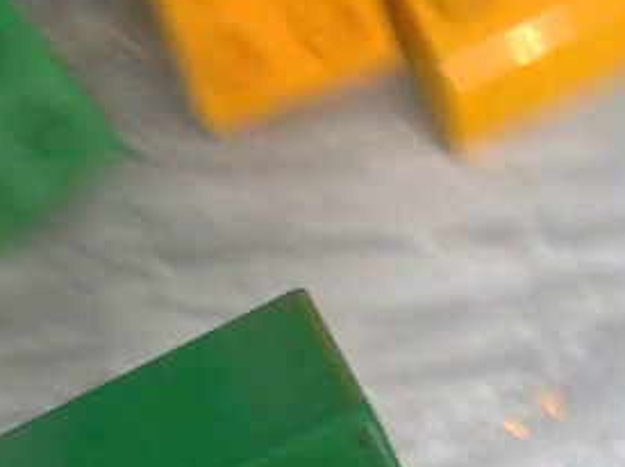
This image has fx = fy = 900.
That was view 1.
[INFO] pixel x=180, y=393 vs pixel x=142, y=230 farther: pixel x=142, y=230
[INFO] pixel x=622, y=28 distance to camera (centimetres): 14.7
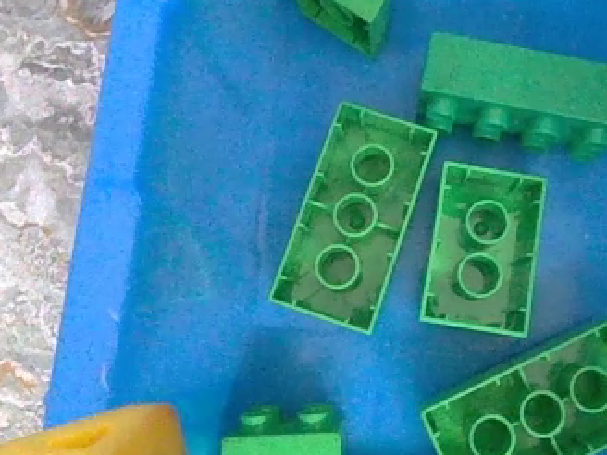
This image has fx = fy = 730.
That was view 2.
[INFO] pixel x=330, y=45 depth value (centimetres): 24.4
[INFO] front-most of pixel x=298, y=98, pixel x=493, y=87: pixel x=493, y=87
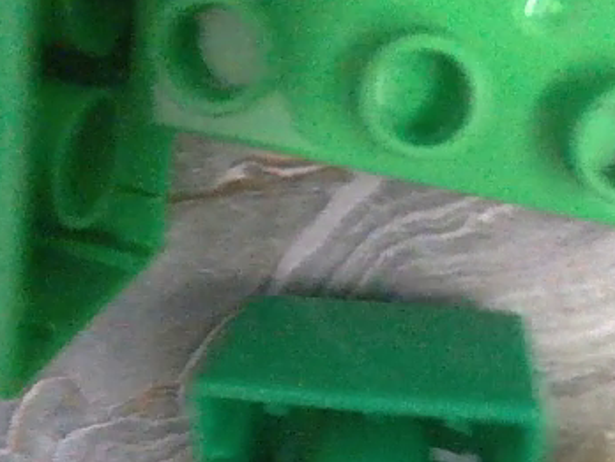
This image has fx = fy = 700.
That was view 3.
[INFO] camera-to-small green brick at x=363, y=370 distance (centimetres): 6.6
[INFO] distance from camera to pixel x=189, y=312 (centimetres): 8.7
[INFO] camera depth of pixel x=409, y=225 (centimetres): 7.8
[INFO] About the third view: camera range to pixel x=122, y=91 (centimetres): 6.5
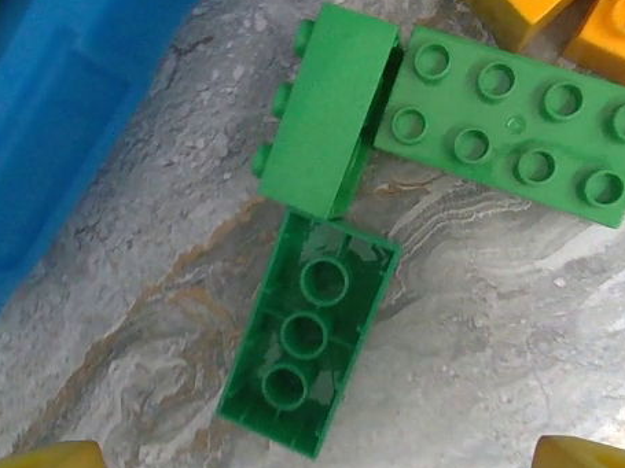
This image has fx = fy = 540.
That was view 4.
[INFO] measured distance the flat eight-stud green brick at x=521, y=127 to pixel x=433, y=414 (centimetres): 8.7
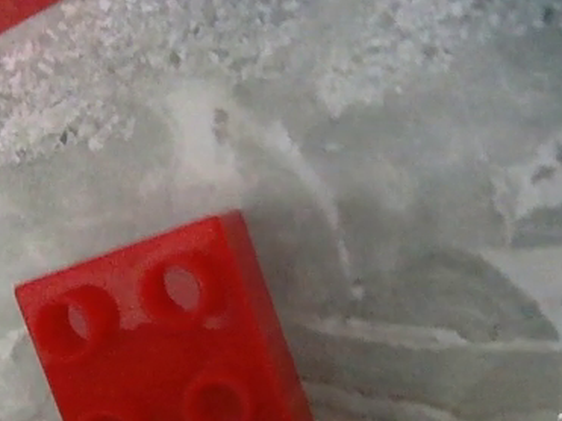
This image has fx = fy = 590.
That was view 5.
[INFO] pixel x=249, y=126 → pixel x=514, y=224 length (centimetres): 4.3
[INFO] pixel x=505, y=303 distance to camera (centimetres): 9.2
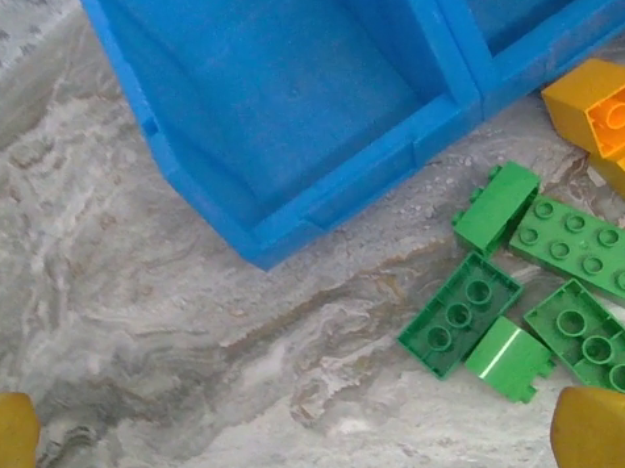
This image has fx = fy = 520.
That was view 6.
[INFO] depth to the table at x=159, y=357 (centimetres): 35.1
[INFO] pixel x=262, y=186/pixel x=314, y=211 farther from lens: pixel x=262, y=186
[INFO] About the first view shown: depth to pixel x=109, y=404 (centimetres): 8.4
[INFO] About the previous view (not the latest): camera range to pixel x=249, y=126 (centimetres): 9.5
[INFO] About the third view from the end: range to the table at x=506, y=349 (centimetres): 15.6
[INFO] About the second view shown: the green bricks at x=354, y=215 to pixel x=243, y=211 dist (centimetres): 3.3
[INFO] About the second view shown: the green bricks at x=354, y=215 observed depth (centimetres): 21.9
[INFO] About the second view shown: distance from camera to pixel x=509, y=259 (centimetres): 21.7
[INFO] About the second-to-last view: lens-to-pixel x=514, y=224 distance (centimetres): 9.2
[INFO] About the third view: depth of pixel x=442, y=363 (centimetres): 6.7
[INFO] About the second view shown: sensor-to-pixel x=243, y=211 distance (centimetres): 21.4
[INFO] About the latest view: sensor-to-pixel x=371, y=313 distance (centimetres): 31.1
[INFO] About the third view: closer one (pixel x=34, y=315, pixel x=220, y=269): pixel x=34, y=315
